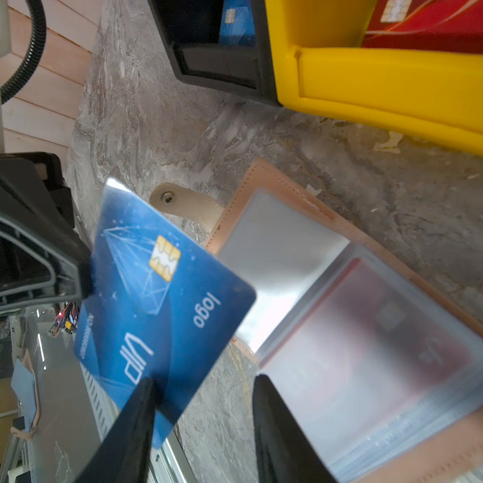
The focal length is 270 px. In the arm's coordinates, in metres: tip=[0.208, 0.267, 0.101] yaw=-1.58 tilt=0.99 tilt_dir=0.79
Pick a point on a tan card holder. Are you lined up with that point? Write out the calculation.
Tan card holder: pixel (475, 436)
Going straight down, the gripper lands at: (205, 392)
Error right in the picture ≈ 0.060 m
Error up in the picture ≈ -0.021 m
Picture right, in the arm's axes = (cos(yaw), sin(yaw)) = (cos(-1.58), sin(-1.58)) = (-0.009, -1.000)
Picture up, in the arm's axes = (-sin(yaw), cos(yaw)) = (1.000, -0.009)
Move = error right * picture right + error up * picture up = 0.060 * (-0.009, -1.000) + (-0.021) * (1.000, -0.009) = (-0.022, -0.060) m
Target = tip + move = (0.208, 0.267) + (-0.022, -0.060) = (0.186, 0.207) m
Length of the move = sqrt((-0.022)^2 + (-0.060)^2) = 0.064 m
Lined up (within 0.02 m)? 0.064 >= 0.02, so no
